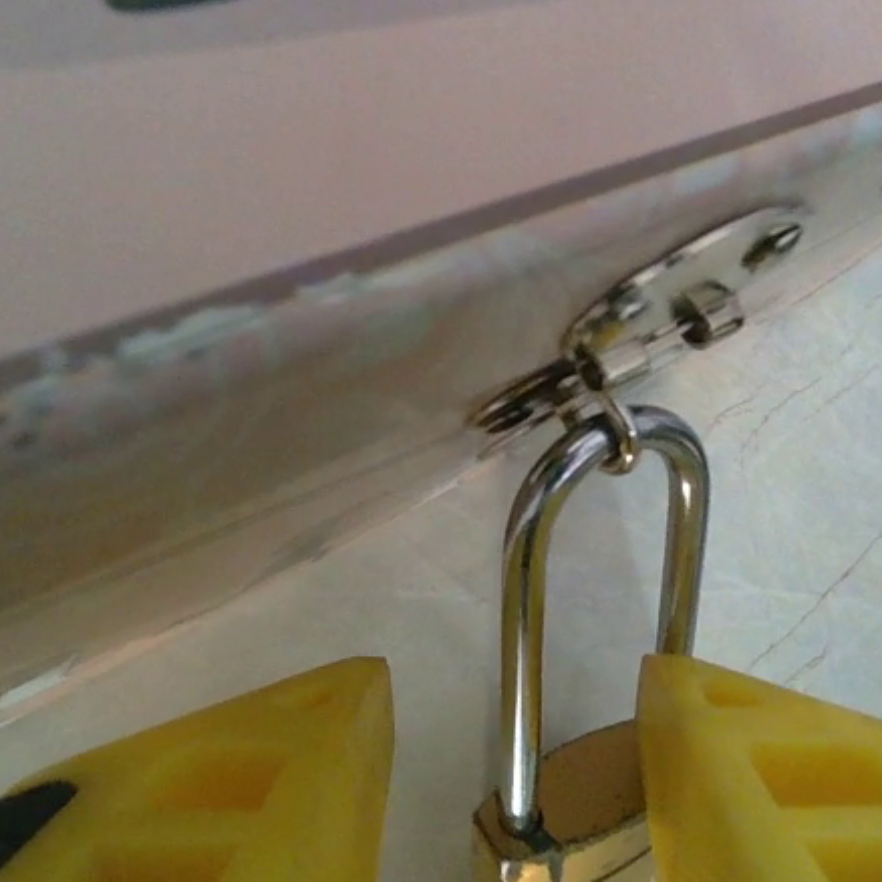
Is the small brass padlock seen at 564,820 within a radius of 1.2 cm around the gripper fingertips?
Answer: no
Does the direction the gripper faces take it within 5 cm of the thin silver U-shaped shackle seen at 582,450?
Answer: yes
